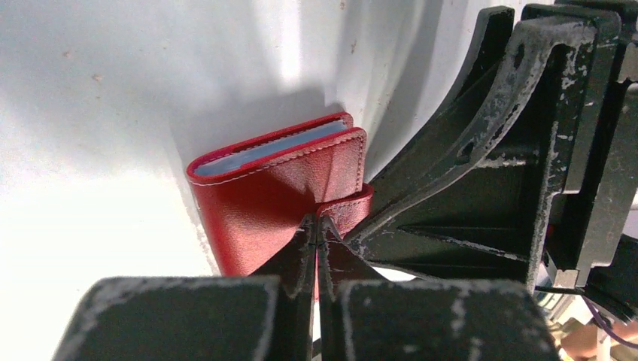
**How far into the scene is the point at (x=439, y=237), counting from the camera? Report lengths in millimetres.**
134 millimetres.

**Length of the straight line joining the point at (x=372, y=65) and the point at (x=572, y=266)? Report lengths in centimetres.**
11.3 centimetres.

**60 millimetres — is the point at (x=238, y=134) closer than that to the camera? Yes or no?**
No.

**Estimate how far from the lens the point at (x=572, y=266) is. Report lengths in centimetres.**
11.7 centimetres.

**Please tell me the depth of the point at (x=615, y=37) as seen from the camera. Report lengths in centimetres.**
7.9 centimetres.

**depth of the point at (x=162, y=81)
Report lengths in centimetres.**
10.4 centimetres.

